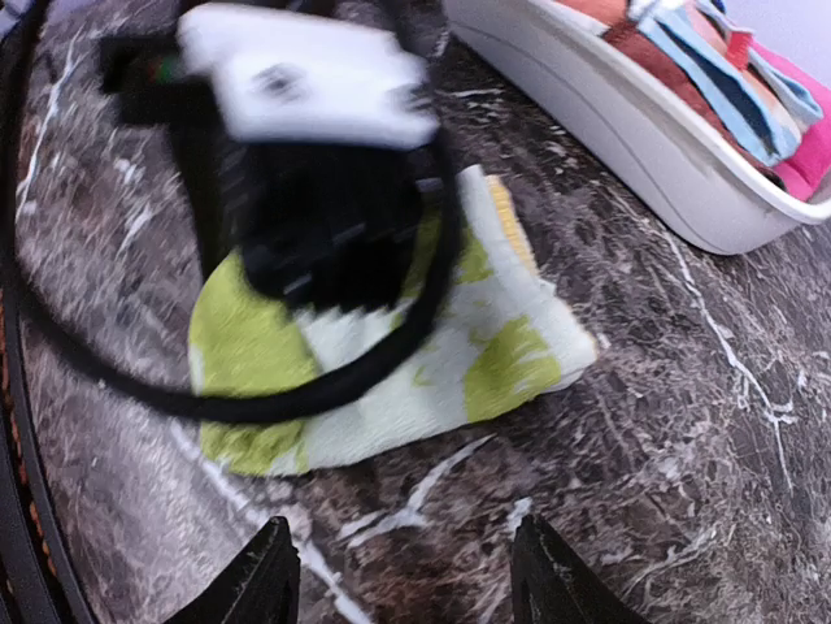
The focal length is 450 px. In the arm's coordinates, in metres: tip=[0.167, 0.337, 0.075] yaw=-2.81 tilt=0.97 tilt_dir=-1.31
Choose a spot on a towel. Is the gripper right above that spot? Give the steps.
Towel: at (507, 345)
Where the gripper would land: (388, 540)
Offset right in the image ≈ 0.039 m
Offset up in the image ≈ 0.065 m
Image right, in the arm's axes = (cos(yaw), sin(yaw)) = (cos(-2.81), sin(-2.81)) = (-0.946, -0.326)
Image up, in the arm's axes = (-sin(yaw), cos(yaw)) = (0.326, -0.946)
Move = offset right * image right + offset up * image up = 0.039 * (-0.946, -0.326) + 0.065 * (0.326, -0.946) = (-0.016, -0.074) m
New position = tip + move = (0.167, 0.337) + (-0.016, -0.074) = (0.151, 0.263) m
Distance to move = sqrt((-0.016)^2 + (-0.074)^2) = 0.076 m
Lined up (within 0.02 m)? 0.076 >= 0.02, so no
